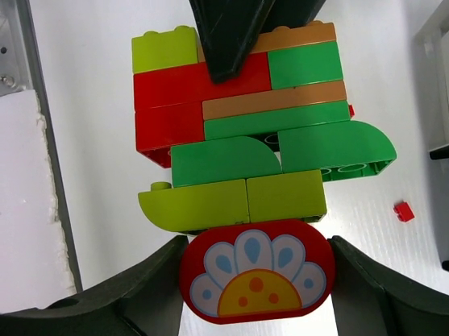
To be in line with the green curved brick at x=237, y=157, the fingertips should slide eight millimetres left.
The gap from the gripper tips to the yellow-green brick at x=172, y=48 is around one hundred one millimetres.
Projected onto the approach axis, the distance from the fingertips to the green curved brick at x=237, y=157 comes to twenty-one millimetres.
